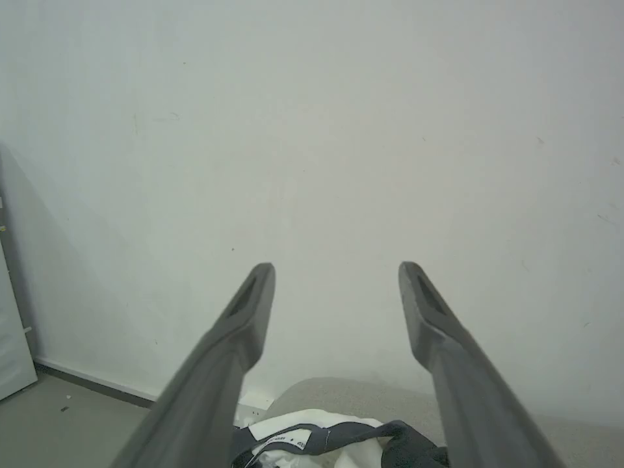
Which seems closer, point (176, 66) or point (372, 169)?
point (372, 169)

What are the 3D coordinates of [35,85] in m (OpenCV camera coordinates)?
(-0.758, -0.409, 0.917)

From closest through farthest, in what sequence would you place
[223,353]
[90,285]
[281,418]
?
[223,353] → [281,418] → [90,285]

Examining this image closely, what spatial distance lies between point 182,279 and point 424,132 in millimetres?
695

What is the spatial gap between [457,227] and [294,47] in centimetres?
46.5

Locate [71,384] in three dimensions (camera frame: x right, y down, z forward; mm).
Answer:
(-871, 548, 1239)

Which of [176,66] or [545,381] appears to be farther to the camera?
[176,66]

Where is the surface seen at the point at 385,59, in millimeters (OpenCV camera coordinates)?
(131, -312, 553)

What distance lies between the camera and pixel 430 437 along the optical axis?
452 millimetres

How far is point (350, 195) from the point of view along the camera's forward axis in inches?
25.34

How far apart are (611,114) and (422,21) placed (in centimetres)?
33.9

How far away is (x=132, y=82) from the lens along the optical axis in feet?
2.574

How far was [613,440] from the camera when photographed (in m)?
0.419

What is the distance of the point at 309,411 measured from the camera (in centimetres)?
47.7

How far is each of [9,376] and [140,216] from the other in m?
0.810

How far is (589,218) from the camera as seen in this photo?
48.2cm

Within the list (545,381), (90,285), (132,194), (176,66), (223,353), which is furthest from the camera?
(90,285)

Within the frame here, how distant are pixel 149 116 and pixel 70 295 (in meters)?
0.681

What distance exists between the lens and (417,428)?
47.1 centimetres

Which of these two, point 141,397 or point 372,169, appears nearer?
point 372,169

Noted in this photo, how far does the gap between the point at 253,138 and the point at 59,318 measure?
3.236 ft

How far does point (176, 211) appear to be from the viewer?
0.829 metres

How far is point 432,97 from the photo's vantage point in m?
0.538
